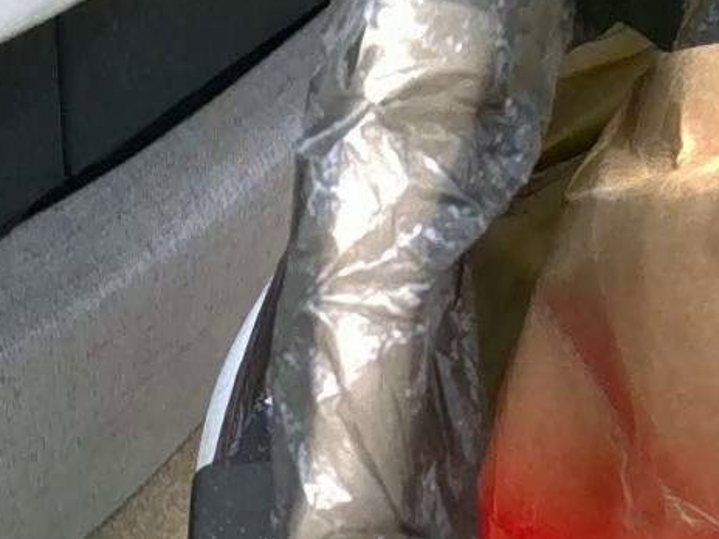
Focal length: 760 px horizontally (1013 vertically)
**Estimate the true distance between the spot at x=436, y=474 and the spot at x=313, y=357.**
21 mm.

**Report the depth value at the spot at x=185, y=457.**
526 mm.

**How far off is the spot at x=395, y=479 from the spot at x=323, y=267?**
23 mm.

